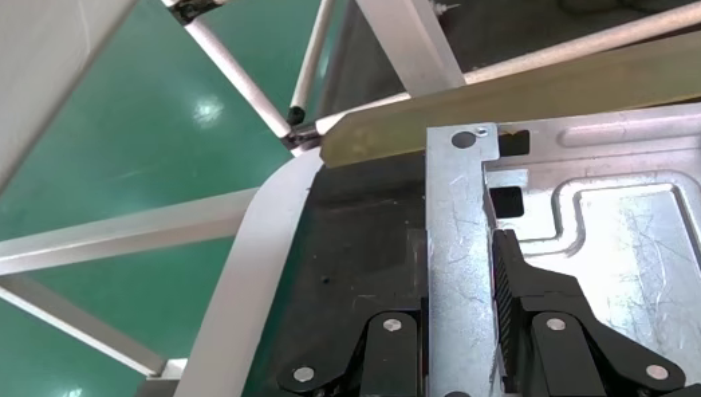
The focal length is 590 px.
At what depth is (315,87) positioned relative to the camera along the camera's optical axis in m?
1.308

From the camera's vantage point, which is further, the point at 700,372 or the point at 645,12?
the point at 645,12

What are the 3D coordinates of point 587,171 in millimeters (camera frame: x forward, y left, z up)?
(216, -91, 11)

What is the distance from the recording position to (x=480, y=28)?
1.038 m

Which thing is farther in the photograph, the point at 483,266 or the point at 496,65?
the point at 496,65

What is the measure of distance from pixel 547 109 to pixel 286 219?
15.4cm

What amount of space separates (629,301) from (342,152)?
18.6 cm

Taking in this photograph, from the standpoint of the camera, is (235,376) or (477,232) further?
(235,376)

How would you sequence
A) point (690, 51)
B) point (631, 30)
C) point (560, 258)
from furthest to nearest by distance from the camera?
1. point (631, 30)
2. point (690, 51)
3. point (560, 258)

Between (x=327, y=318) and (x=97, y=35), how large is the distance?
148mm

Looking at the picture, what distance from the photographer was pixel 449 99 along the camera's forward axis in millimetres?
310

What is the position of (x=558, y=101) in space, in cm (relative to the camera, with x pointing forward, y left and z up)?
(27.4, -10.0, 4.7)

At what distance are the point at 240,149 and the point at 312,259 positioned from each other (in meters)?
1.030

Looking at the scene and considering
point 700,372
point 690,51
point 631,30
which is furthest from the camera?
point 631,30

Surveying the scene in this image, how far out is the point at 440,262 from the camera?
0.164 m

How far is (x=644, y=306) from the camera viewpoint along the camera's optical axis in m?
0.174

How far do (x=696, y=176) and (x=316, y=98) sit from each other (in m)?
1.105

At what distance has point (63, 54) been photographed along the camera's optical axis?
0.151 metres

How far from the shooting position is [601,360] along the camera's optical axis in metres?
0.106

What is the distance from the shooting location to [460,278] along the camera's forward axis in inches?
6.23

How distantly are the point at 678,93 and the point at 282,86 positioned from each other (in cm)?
124.1

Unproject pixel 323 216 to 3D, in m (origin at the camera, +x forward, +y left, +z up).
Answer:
(0.307, 0.013, -0.010)

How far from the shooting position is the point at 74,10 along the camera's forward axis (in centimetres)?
15.3
